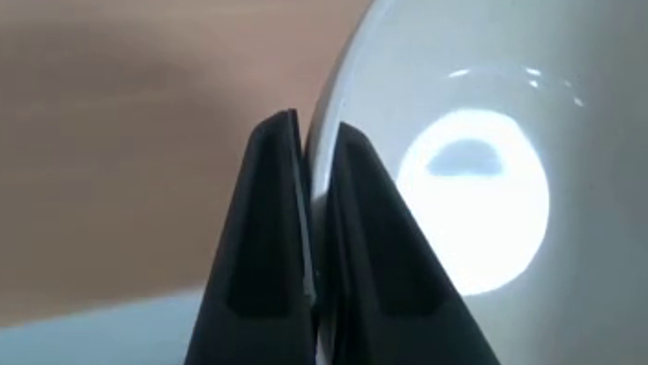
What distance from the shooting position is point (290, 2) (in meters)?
0.309

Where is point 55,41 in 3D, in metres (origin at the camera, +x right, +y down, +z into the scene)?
(-0.118, -0.062, 0.251)

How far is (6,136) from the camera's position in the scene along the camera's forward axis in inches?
8.88

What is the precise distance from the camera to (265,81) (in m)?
0.281

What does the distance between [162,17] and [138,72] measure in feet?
0.113

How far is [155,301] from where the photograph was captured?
238 mm

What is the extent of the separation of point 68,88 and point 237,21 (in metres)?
0.090

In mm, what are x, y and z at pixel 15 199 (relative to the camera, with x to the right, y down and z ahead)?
(-118, 6, 217)

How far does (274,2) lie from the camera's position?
30.5 cm

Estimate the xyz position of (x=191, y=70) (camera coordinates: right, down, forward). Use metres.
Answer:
(-0.061, -0.051, 0.270)

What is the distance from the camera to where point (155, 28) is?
0.272m

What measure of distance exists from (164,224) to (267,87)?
8.5 cm

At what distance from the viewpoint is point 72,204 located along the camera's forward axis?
0.225 metres

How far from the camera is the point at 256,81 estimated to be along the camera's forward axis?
0.918 ft

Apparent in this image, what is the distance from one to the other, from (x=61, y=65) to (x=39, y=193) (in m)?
0.061

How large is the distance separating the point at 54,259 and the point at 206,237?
5.9 cm

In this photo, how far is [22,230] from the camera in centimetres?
21.4
